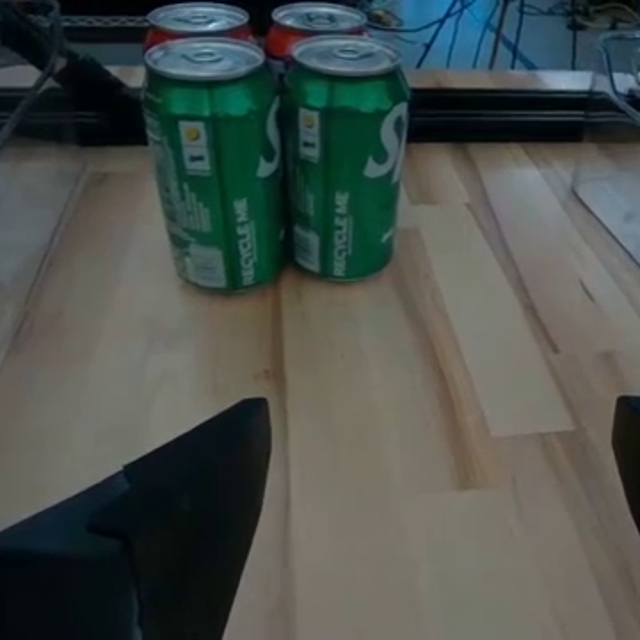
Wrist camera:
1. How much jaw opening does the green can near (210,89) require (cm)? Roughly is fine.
approx. 6 centimeters
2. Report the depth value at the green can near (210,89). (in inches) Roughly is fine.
approx. 10 inches
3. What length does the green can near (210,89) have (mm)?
approx. 125 millimeters
